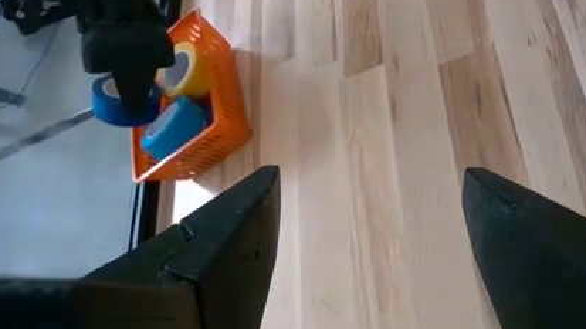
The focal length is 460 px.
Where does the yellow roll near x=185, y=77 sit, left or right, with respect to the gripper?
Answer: Looks like left.
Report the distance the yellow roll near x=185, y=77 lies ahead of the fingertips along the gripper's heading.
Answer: 33.2 centimetres in the pointing direction.
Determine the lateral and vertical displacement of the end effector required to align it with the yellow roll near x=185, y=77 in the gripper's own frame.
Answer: The gripper should go 15.9 centimetres left and 6.1 centimetres down.
